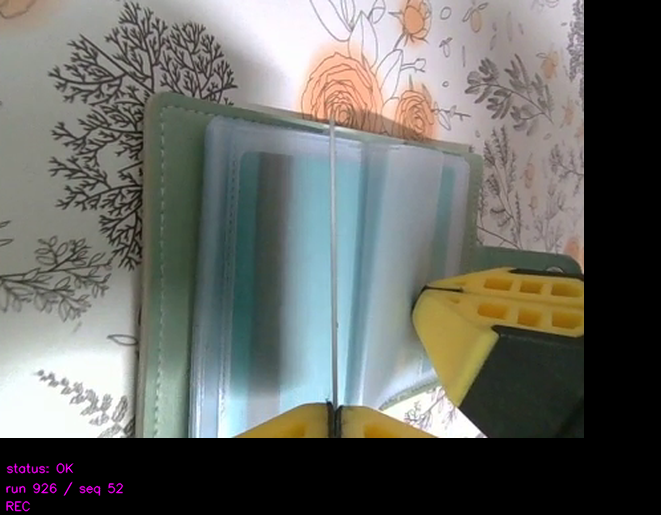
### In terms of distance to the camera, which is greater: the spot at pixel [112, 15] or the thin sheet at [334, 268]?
thin sheet at [334, 268]

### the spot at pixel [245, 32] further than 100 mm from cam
yes

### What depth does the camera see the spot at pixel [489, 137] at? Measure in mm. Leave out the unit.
244

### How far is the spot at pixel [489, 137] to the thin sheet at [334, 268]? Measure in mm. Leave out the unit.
129

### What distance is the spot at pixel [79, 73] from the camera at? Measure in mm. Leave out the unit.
112

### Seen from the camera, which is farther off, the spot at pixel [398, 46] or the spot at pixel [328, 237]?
spot at pixel [398, 46]

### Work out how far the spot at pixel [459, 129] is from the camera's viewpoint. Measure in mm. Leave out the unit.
223

